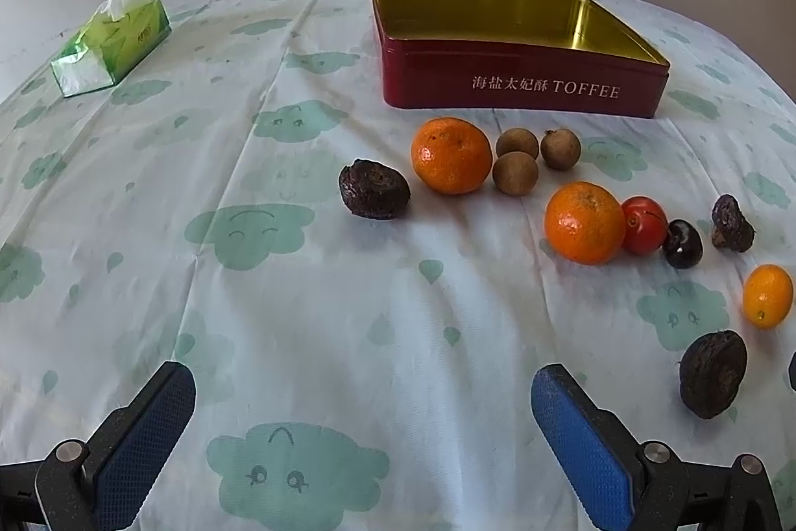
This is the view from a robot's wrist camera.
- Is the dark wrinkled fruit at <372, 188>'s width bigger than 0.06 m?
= no
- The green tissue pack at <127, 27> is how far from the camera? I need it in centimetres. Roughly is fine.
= 34
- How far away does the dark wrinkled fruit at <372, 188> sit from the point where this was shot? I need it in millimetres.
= 185
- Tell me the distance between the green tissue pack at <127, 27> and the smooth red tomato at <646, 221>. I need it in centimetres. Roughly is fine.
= 50
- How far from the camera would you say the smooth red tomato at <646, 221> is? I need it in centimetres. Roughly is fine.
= 16
